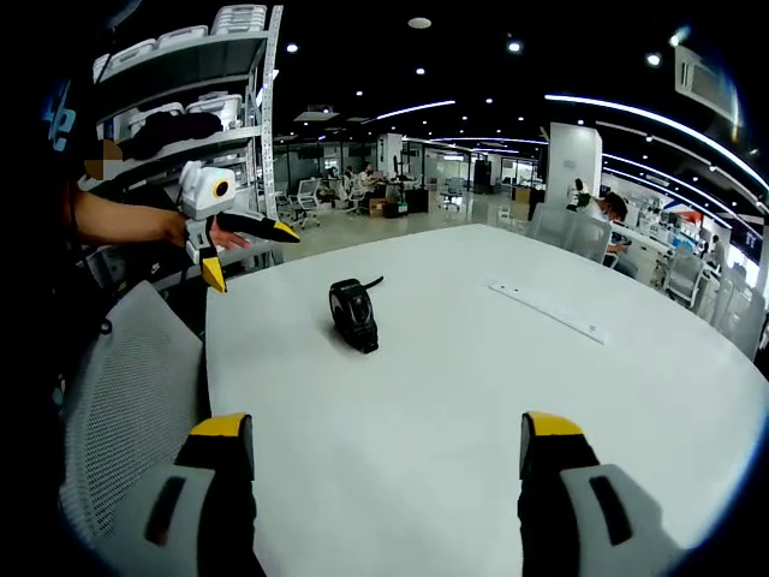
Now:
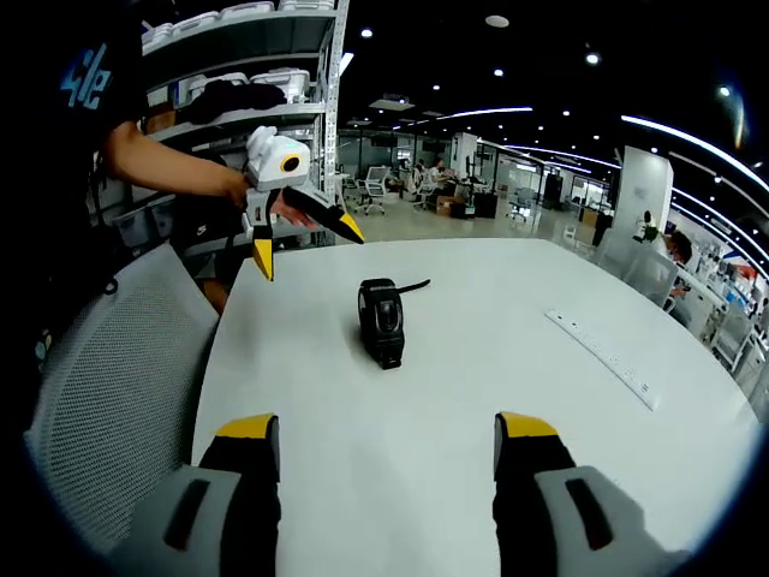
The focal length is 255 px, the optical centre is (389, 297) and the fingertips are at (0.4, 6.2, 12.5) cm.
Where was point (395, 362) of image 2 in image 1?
[374, 345]
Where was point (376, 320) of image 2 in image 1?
[351, 313]
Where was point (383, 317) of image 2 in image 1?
[357, 310]
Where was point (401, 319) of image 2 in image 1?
[371, 309]
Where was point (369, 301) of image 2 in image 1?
[342, 299]
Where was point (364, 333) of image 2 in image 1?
[340, 328]
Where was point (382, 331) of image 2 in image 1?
[358, 321]
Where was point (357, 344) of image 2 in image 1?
[336, 338]
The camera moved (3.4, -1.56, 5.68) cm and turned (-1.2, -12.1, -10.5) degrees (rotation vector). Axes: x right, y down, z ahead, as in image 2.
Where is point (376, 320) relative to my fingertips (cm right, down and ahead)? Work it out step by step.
In image 1: (351, 313)
Lens distortion: small
Without the rotation = (351, 313) rotated by (1.2, 12.1, 10.5) degrees = (403, 305)
Parallax in x = 403 - 376 = 27 px
Pixels from centre = 403 - 389 = 14 px
Depth = (focal length * move right - pixels from centre * move ahead) / parallax = (255 * 3.4 - 14 * 5.68) / 27 = (867 - 79.52) / 27 = 787.48 / 27 = 29.2 cm
Right of the camera = (x - centre x) * depth / focal length = (376 - 389) * 29.2 / 255 = -1.5 cm
Down from the camera = (y - centre y) * depth / focal length = (320 - 297) * 29.2 / 255 = 2.6 cm
Offset = (right, down, depth) - fingertips = (-1.5, 2.6, 29.2) - (0.4, 6.2, 12.5) = (-1.9, -3.6, 16.7) cm
If I closed now, would that point be between the fingertips? no
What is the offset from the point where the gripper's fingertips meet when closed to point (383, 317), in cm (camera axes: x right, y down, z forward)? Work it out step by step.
In image 1: (357, 310)
Lens distortion: small
Without the rotation = (357, 310) rotated by (1.2, 12.1, 10.5) degrees = (409, 304)
Parallax in x = 409 - 383 = 26 px
Pixels from centre = 409 - 389 = 20 px
Depth = (focal length * move right - pixels from centre * move ahead) / parallax = (255 * 3.4 - 20 * 5.68) / 26 = (867 - 113.6) / 26 = 753.4 / 26 = 29.0 cm
Right of the camera = (x - centre x) * depth / focal length = (383 - 389) * 29.0 / 255 = -0.7 cm
Down from the camera = (y - centre y) * depth / focal length = (317 - 297) * 29.0 / 255 = 2.3 cm
Offset = (right, down, depth) - fingertips = (-0.7, 2.3, 29.0) - (0.4, 6.2, 12.5) = (-1.1, -3.9, 16.5) cm
If I closed now, would that point be between the fingertips? no
